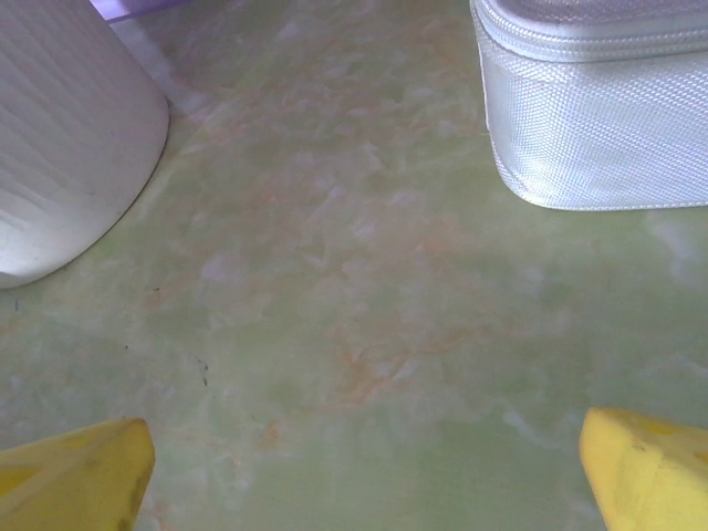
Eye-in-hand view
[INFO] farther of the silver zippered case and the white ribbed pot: the white ribbed pot
